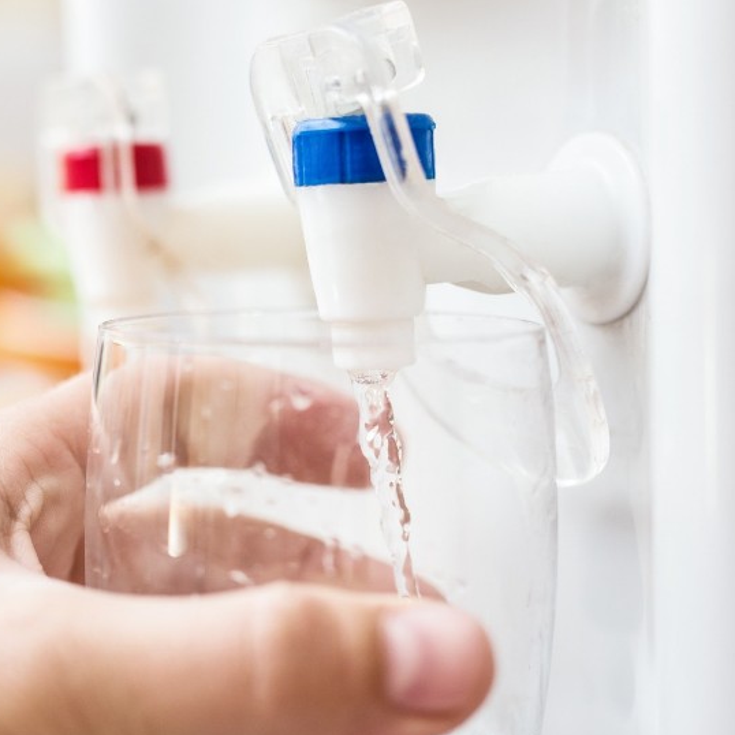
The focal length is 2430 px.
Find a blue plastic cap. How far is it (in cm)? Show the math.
Position in the image: (349, 150)
Edge pixels: (293, 157), (431, 141)
Size in the image = sqrt((431 - 293)^2 + (157 - 141)^2) = 139 px
Actual size ≈ 2.2 cm
Distance from the camera = focal length * actual size / size in the image = 2430 * 2.2 / 139 = 38.5 cm
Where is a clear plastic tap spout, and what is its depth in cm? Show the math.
Position in the image: (373, 89)
Edge pixels: (303, 33), (608, 456)
Size in the image = sqrt((608 - 303)^2 + (456 - 33)^2) = 521 px
Actual size ≈ 8.4 cm
Distance from the camera = focal length * actual size / size in the image = 2430 * 8.4 / 521 = 39.2 cm
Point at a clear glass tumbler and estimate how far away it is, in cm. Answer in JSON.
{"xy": [312, 508], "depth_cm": 43.7}
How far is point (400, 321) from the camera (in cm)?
39.3
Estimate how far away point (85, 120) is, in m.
0.49
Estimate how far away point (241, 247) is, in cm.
48.5
